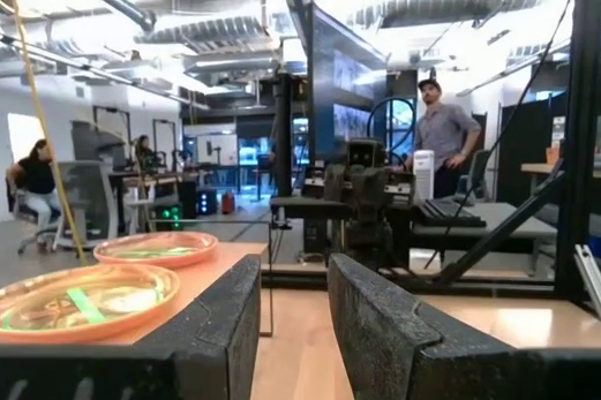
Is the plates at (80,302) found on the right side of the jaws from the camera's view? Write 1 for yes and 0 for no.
0
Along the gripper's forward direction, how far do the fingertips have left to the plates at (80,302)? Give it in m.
0.193 m
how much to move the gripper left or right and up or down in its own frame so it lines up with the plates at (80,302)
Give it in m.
0.177 m to the left, then 0.139 m down
